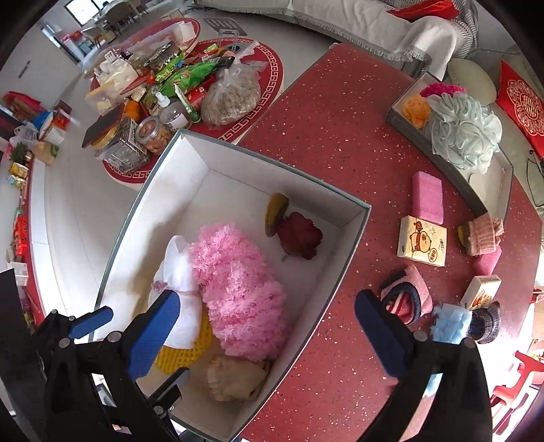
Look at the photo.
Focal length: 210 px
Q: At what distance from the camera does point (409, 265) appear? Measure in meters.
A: Its depth is about 0.230m.
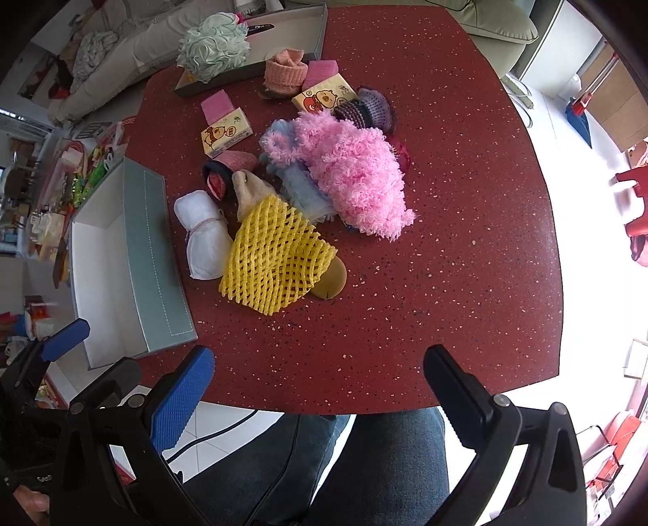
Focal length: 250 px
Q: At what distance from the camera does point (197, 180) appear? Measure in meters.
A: Its depth is about 0.332m.
